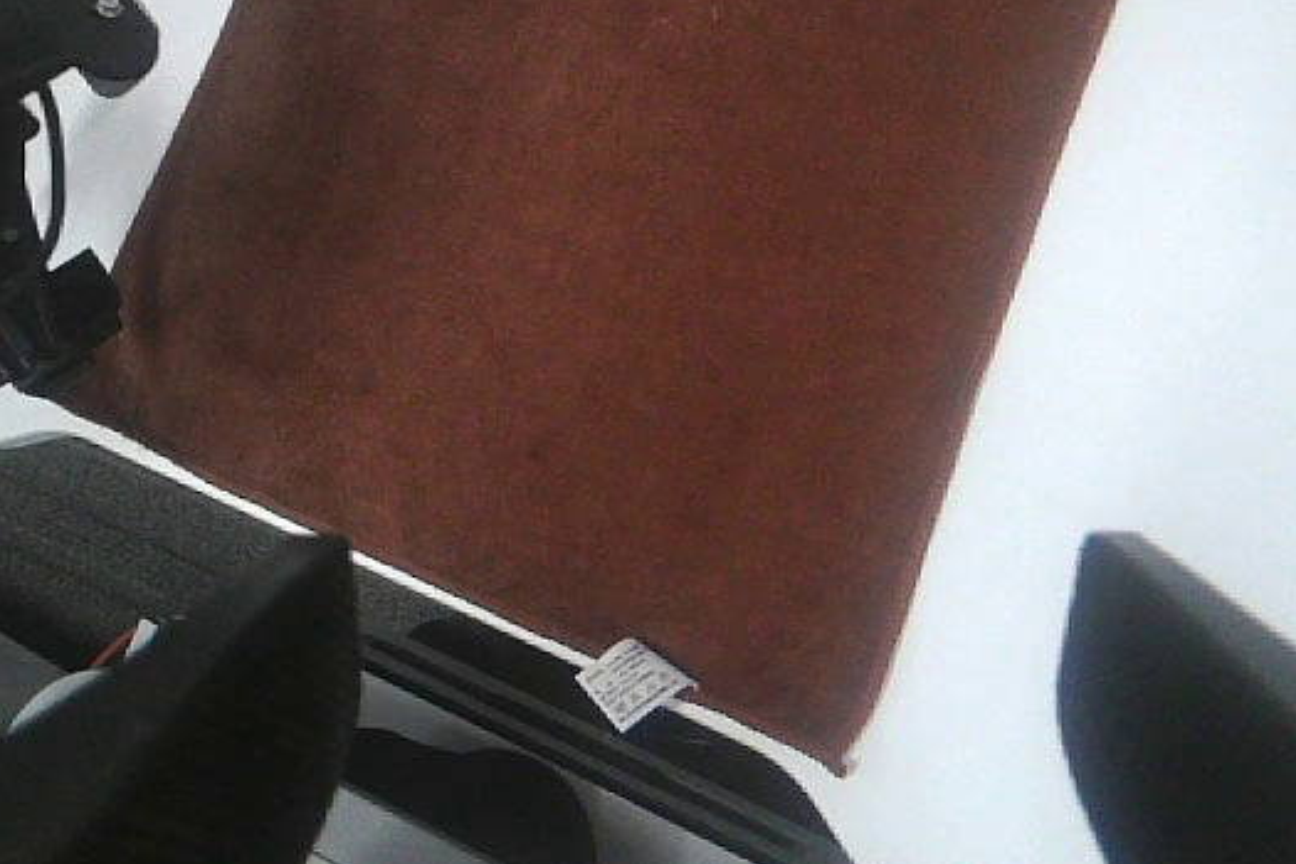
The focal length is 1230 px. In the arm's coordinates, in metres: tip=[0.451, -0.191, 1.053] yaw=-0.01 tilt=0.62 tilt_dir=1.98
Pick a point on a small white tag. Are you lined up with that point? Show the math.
Small white tag: at (633, 680)
Spot straight below the gripper: (943, 573)
Gap right in the image ≈ -0.104 m
Gap up in the image ≈ -0.036 m
Image right, in the arm's axes = (cos(yaw), sin(yaw)) = (cos(-0.01), sin(-0.01)) = (1.000, -0.010)
Image up, in the arm's axes = (-sin(yaw), cos(yaw)) = (0.010, 1.000)
Move = gap right * image right + gap up * image up = -0.104 * (1.000, -0.010) + (-0.036) * (0.010, 1.000) = (-0.104, -0.035) m
Goal = tip + move = (0.451, -0.191) + (-0.104, -0.035) = (0.347, -0.226) m
Length of the move = sqrt((-0.104)^2 + (-0.035)^2) = 0.110 m
Lined up (within 0.02 m)? 0.110 >= 0.02, so no
